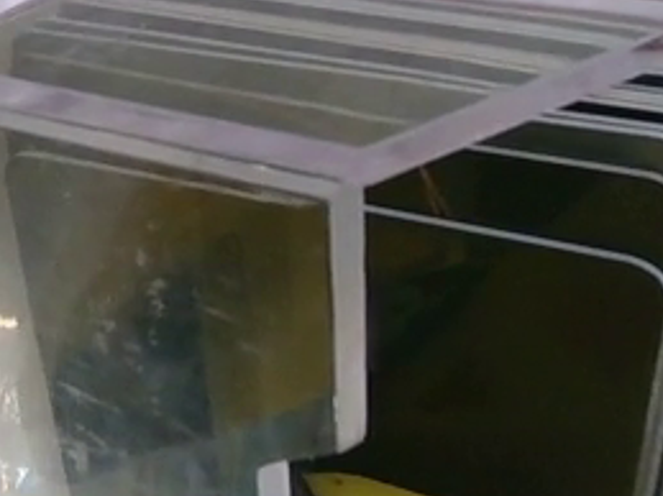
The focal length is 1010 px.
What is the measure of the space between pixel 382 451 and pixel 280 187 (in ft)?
0.100

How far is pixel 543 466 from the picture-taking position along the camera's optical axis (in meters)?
0.085

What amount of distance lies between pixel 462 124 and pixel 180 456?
4.1cm

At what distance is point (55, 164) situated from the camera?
0.258 feet

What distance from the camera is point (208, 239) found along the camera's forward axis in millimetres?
75

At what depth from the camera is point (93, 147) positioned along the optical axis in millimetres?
73

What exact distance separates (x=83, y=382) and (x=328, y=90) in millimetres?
40

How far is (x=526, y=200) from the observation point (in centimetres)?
7.7

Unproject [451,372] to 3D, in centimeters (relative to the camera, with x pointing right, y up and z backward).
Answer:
(0.9, -0.9, -8.3)

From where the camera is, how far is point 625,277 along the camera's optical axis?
2.94 inches

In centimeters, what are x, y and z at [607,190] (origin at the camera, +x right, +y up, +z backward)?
(1.9, 0.4, -7.4)

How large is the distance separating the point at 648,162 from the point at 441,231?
0.048ft

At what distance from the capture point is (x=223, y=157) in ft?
0.225

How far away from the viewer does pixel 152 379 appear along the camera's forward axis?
88 millimetres

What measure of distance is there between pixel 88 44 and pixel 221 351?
0.028 meters

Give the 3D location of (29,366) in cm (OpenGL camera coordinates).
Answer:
(-3.0, -1.2, -9.8)

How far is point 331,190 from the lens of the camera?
2.66 inches
